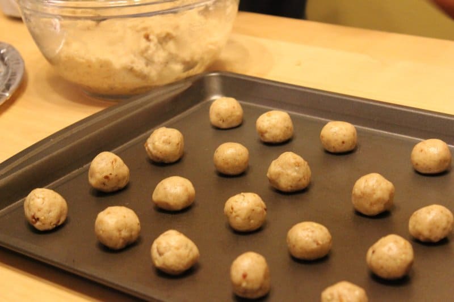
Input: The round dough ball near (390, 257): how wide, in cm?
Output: 3.1 centimeters
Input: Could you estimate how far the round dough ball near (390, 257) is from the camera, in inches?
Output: 23.0 inches
